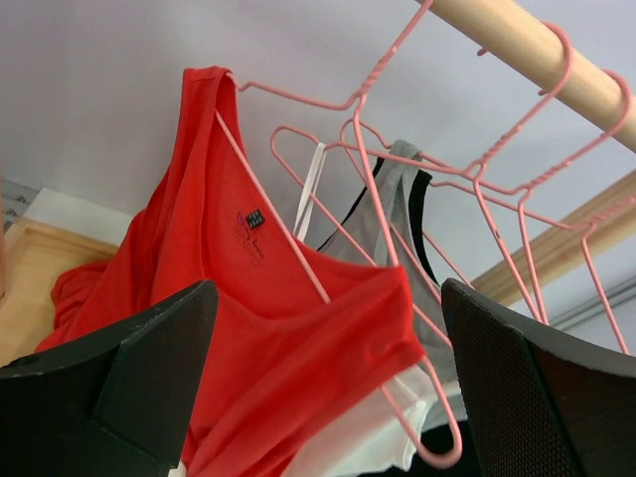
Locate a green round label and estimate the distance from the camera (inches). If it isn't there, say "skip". skip
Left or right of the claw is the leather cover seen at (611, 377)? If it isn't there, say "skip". skip
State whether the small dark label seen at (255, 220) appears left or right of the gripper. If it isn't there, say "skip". Left
